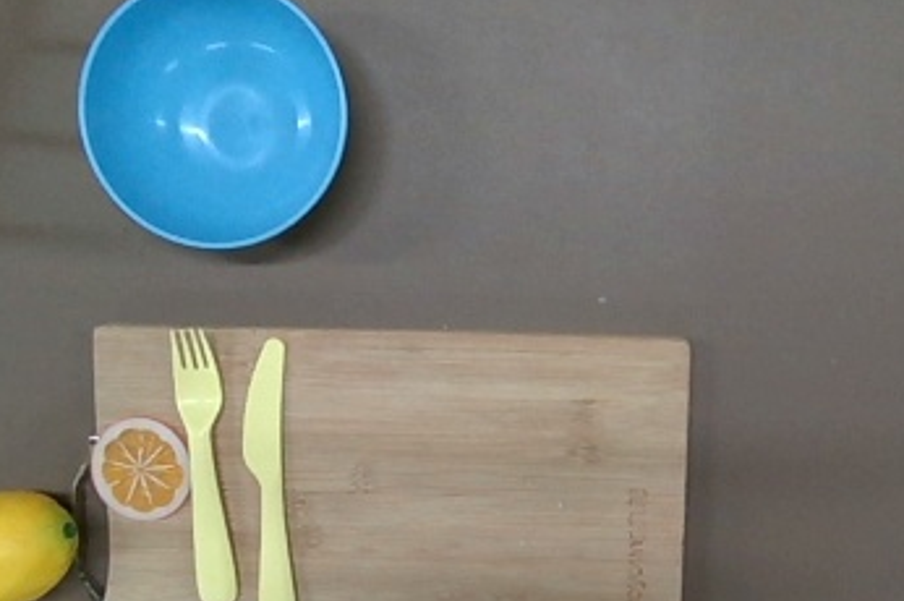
The orange at column 137, row 463 has a width of 0.053 m.
The scene depth at the orange at column 137, row 463 is 0.561 m.
